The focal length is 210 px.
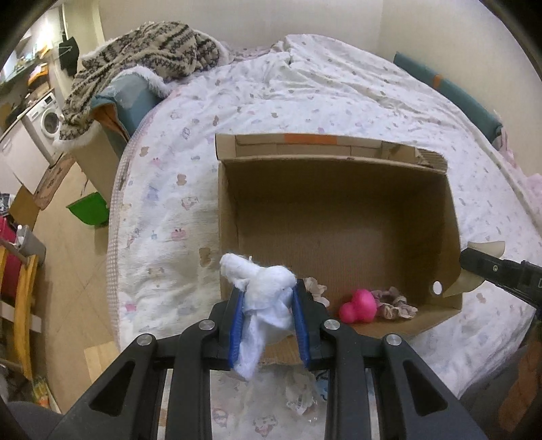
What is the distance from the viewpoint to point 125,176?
1.141 ft

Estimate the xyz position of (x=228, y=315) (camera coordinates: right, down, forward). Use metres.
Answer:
(-0.018, 0.038, 0.086)

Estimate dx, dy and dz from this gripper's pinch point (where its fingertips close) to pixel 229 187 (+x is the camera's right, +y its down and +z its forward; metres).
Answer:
(-0.041, -0.079, 0.081)

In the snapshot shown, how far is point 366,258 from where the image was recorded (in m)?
0.271

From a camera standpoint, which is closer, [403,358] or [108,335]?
[403,358]

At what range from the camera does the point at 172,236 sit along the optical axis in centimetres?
29.1

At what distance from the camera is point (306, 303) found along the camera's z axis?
0.313 feet

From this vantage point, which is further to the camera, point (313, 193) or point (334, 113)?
point (334, 113)

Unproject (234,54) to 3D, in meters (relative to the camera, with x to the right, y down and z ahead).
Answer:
(-0.206, -1.067, 0.920)

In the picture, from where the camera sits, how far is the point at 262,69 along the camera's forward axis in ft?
2.284

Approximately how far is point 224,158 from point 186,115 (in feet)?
1.133

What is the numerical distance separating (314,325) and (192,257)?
9.43 inches

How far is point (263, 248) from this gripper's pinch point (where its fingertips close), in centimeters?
14.0

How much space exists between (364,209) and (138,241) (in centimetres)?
34.4

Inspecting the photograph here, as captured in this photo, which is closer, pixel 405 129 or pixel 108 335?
pixel 405 129

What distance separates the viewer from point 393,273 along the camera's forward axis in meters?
0.267

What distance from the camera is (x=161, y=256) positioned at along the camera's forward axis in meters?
0.273

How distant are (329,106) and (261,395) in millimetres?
690

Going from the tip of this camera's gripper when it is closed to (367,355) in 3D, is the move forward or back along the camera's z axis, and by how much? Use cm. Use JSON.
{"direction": "back", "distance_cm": 6.8}

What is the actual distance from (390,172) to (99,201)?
1105 mm

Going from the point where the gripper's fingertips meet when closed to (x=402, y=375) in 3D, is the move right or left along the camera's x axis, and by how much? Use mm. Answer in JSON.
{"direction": "right", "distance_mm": 43}

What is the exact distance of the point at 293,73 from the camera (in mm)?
658

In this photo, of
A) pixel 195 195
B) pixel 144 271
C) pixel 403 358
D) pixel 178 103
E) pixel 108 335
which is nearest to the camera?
pixel 403 358

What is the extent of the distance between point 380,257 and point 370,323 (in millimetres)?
100

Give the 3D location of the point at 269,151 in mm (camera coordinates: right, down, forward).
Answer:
(1, -138, 345)

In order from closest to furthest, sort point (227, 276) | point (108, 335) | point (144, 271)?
point (227, 276) < point (144, 271) < point (108, 335)

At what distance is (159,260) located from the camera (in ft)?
0.885
